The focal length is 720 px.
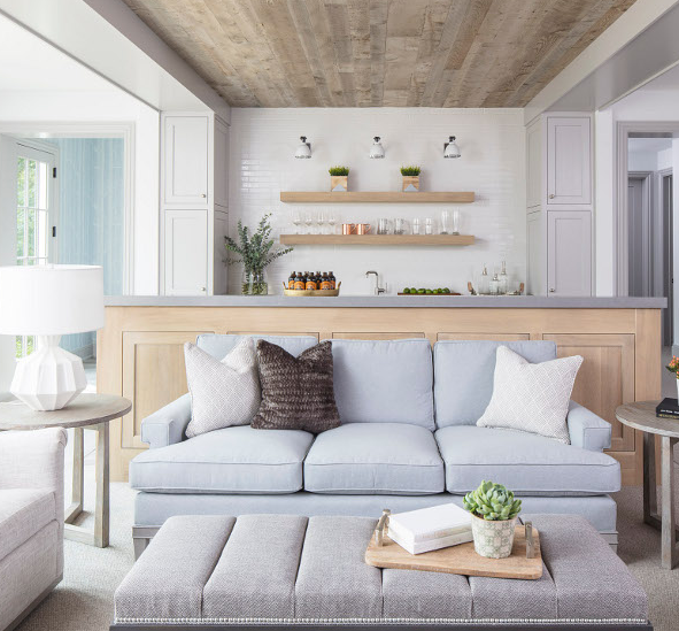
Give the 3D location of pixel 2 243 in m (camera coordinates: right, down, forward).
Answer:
(-3.00, -0.64, 6.47)

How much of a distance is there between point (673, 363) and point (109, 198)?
7.67 m

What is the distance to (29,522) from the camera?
245cm

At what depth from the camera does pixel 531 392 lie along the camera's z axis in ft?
10.6

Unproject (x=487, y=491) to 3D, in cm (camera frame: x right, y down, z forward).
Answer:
(41, 48, 196)

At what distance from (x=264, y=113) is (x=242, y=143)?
1.12 ft

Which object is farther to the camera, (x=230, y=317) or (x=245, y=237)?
(x=245, y=237)

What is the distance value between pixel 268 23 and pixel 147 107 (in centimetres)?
221

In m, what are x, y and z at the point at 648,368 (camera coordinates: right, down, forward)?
(1.73, 0.30, 4.00)

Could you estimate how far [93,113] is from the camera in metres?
6.36

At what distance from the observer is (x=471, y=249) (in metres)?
6.69

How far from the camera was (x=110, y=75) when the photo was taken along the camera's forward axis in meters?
4.94

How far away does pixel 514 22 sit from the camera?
4.28 metres

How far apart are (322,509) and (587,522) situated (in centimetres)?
107

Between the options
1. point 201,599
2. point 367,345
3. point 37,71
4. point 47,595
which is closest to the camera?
point 201,599

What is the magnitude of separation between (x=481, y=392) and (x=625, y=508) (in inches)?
39.0

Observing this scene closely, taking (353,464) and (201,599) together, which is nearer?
(201,599)

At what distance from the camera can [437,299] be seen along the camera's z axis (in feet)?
13.3

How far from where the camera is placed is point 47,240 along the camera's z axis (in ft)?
23.8

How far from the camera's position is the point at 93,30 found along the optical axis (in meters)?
3.94

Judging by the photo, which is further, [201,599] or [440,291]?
[440,291]

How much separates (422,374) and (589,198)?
335 cm

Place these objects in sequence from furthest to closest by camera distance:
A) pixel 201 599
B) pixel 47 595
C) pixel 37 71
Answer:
pixel 37 71 > pixel 47 595 > pixel 201 599
